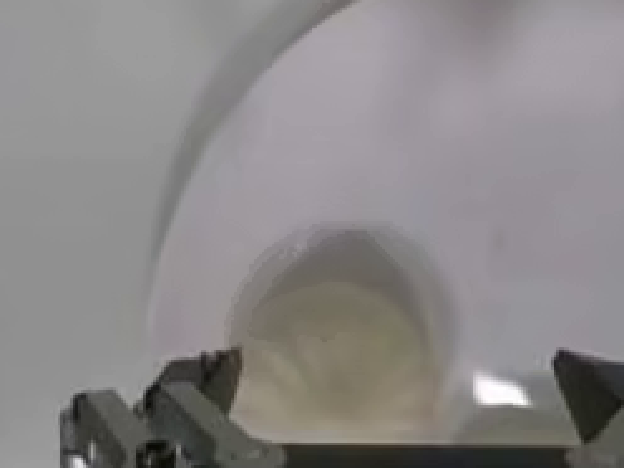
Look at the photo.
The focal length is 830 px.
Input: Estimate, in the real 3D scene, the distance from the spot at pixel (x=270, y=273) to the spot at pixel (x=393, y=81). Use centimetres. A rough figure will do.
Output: Somewhere around 9 cm.
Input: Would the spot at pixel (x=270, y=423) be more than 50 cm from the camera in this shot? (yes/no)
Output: no
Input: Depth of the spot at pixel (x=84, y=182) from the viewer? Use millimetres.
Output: I'd say 336 mm.
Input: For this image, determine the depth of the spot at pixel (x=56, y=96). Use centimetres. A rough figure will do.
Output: Depth: 33 cm.
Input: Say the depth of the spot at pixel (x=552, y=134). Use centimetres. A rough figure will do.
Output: About 31 cm from the camera.
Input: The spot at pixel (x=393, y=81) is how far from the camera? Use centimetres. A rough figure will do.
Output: Roughly 30 cm.
